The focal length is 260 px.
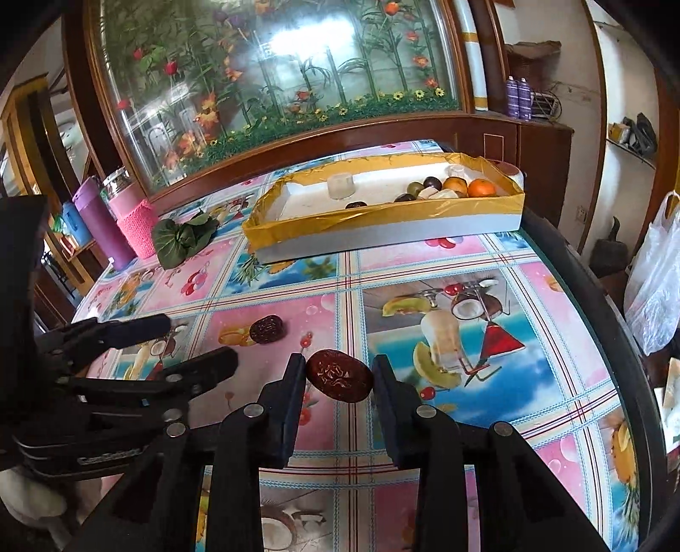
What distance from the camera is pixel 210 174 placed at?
111.3cm

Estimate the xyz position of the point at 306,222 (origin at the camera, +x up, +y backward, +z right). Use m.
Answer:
(0.064, -0.231, -0.027)

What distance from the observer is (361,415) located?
0.14 m

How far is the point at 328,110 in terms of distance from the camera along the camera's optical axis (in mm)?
1009

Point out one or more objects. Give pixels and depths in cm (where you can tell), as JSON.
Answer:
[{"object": "purple flask", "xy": [100, 221]}, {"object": "pale cup", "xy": [340, 187], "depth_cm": 34.6}, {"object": "table", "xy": [553, 382]}, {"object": "dark red date", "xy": [340, 380], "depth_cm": 11.1}, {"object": "yellow-lined box", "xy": [383, 221], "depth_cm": 22.8}]

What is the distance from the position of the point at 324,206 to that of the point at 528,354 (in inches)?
12.10

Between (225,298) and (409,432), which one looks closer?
(409,432)

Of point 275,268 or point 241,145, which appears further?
point 241,145

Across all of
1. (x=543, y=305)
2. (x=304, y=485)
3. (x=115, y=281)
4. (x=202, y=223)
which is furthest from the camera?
(x=115, y=281)

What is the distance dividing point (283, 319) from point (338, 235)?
94mm

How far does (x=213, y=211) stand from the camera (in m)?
0.45

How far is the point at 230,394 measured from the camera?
6.79 inches

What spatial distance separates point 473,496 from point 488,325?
116 millimetres

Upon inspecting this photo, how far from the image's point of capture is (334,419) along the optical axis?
0.14 meters

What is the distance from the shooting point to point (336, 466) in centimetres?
12.3

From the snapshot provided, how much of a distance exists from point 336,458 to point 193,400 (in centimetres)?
12.3

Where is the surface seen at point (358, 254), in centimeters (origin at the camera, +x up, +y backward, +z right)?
(3.8, -25.6, 2.2)

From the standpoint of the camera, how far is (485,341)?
15.5 centimetres
